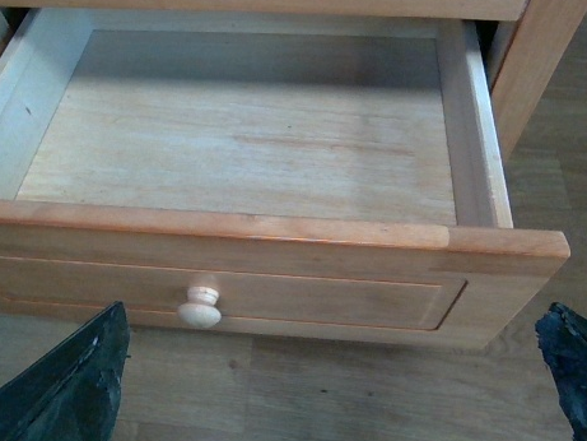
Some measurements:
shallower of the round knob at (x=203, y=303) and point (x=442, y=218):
The round knob at (x=203, y=303)
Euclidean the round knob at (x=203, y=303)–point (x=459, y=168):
206 mm
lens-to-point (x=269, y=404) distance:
586 mm
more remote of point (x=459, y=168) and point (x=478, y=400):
Point (x=478, y=400)
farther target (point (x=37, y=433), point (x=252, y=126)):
Point (x=252, y=126)
